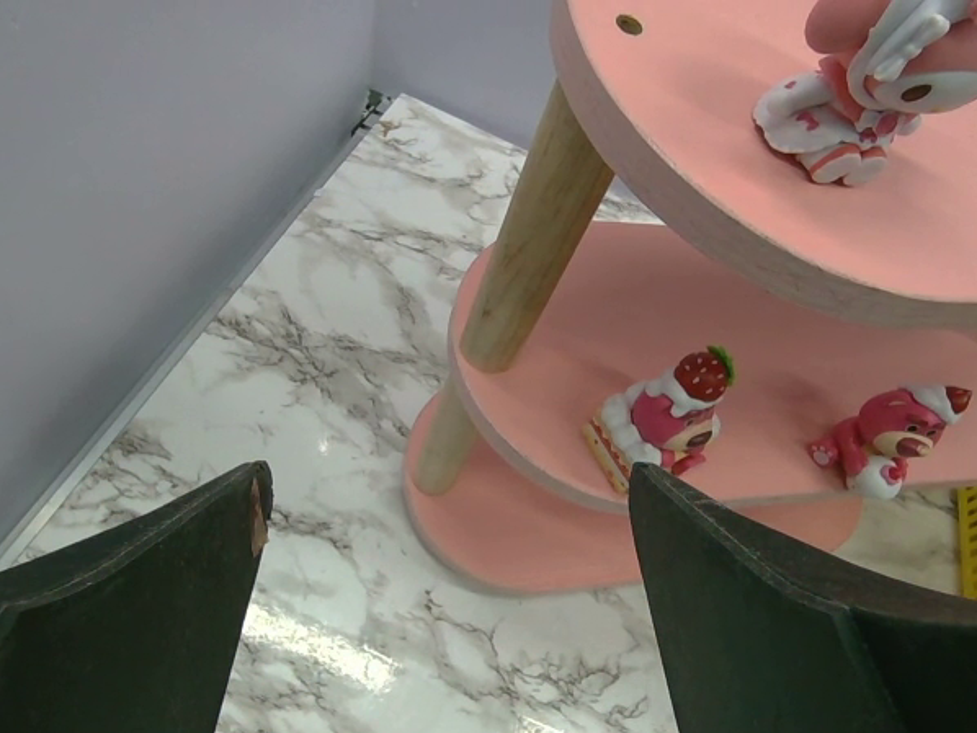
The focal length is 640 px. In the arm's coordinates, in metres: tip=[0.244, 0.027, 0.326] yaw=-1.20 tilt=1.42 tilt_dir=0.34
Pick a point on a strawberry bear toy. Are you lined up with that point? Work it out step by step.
Strawberry bear toy: at (660, 423)
Going straight down, the gripper lands at: (349, 673)
Error right in the picture ≈ 0.105 m
Error up in the picture ≈ 0.068 m
Picture right, in the arm's axes = (cos(yaw), sin(yaw)) = (cos(-1.20), sin(-1.20)) = (0.362, -0.932)
Picture up, in the arm's axes = (-sin(yaw), cos(yaw)) = (0.932, 0.362)
Move = error right × picture right + error up × picture up = 0.105 × (0.362, -0.932) + 0.068 × (0.932, 0.362) = (0.101, -0.073) m
New position = tip + move = (0.244, 0.027) + (0.101, -0.073) = (0.345, -0.046) m
Length of the move = √(0.101² + (-0.073)²) = 0.125 m
Lined up (within 0.02 m)? 0.125 ≥ 0.02, so no
